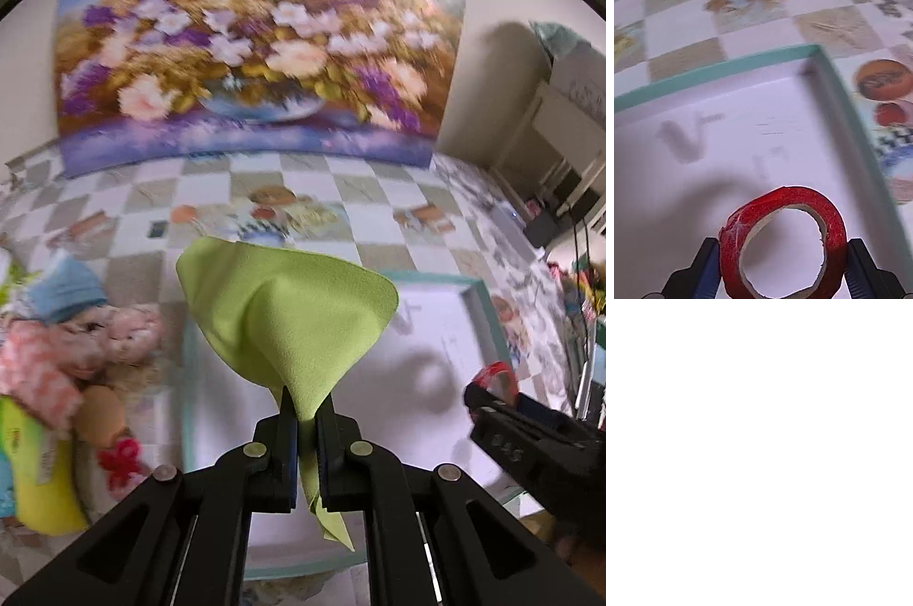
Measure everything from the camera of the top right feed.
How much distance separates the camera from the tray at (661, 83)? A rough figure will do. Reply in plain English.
Roughly 8 inches from the viewpoint.
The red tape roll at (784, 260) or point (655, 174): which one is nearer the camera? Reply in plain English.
It looks like the red tape roll at (784, 260) is nearer.
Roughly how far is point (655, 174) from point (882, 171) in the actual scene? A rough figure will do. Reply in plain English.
6 inches or so.
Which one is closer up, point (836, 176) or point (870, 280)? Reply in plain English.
point (870, 280)
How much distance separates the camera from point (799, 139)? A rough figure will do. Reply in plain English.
8 inches from the camera.
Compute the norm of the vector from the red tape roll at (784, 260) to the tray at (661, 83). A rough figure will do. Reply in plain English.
About 6 inches.
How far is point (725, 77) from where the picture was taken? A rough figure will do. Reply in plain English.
Roughly 8 inches.
